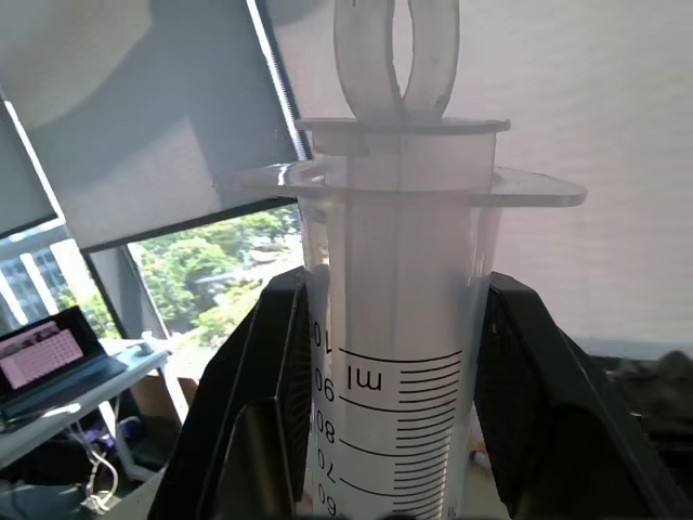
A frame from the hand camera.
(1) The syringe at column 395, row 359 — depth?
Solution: The camera is 0.078 meters from the syringe at column 395, row 359.
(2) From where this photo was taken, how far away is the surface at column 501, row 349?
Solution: I'd say 0.075 meters.
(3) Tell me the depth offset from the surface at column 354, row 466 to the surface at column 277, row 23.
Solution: 0.754 meters farther.
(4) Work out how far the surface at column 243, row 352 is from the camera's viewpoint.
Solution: The surface at column 243, row 352 sits about 0.068 meters away.
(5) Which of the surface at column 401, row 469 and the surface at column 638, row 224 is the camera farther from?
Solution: Farther: the surface at column 638, row 224
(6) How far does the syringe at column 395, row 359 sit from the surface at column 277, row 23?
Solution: It's about 0.916 meters.
